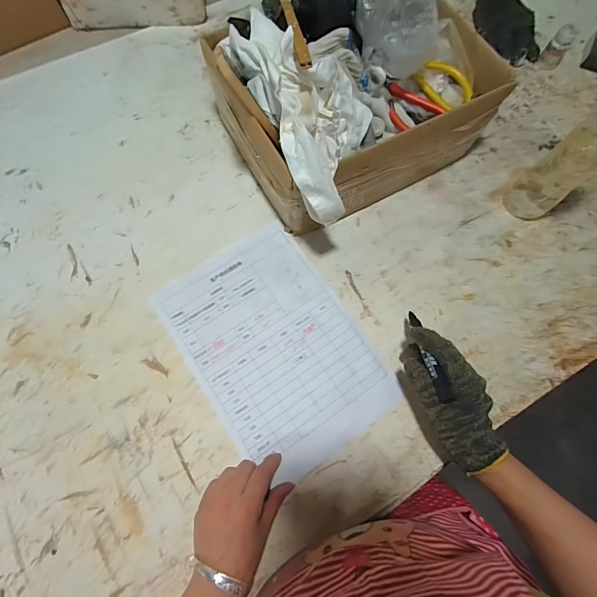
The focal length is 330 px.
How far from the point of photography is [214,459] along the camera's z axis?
0.391 metres

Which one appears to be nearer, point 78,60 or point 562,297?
point 562,297

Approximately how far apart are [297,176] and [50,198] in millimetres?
389

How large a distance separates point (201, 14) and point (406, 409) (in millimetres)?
714

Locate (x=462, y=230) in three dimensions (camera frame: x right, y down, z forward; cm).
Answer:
(24.0, -9.9, 48.9)

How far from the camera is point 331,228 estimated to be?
48.2 cm

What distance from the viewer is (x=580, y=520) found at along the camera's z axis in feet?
0.998

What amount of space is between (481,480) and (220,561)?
0.268 m

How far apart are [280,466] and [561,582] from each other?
27.5 cm

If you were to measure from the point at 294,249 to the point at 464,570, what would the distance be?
1.216 ft

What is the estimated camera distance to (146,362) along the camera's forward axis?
0.422 metres

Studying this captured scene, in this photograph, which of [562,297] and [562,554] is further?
[562,297]

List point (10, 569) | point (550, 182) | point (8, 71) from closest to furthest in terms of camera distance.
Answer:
point (10, 569) < point (550, 182) < point (8, 71)

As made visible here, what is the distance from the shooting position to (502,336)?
1.451 feet

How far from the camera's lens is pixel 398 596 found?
22.9cm

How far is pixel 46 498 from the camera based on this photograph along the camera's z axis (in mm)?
379

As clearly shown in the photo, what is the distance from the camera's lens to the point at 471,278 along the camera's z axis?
47.0 centimetres

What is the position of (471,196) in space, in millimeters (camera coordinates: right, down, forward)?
(262, -154, 507)

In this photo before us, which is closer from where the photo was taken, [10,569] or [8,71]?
[10,569]

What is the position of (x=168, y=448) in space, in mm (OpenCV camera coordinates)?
(-153, 176, 394)

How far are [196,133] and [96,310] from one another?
1.010 ft

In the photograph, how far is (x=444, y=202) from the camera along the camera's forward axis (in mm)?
503

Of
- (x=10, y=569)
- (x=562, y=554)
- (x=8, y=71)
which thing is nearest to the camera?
(x=562, y=554)
